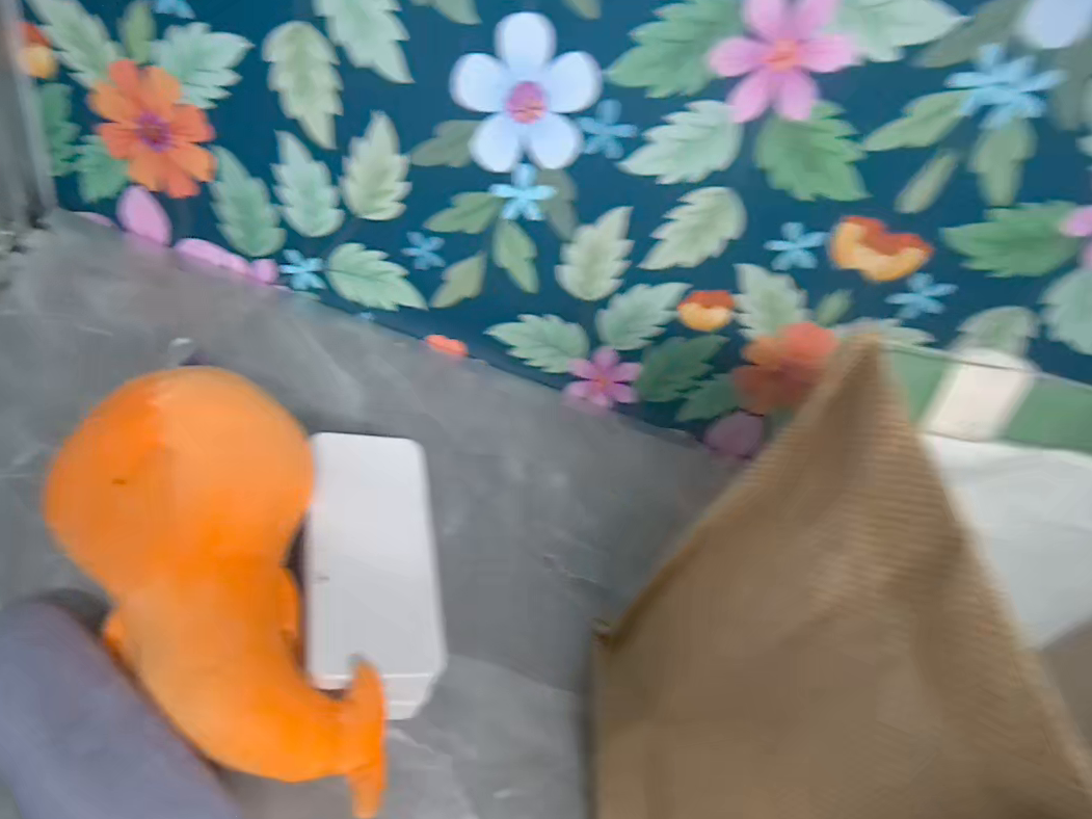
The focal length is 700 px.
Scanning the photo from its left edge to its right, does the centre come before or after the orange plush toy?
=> After.
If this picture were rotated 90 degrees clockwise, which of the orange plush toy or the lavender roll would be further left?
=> The lavender roll.
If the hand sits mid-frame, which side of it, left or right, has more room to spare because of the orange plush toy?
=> Right.
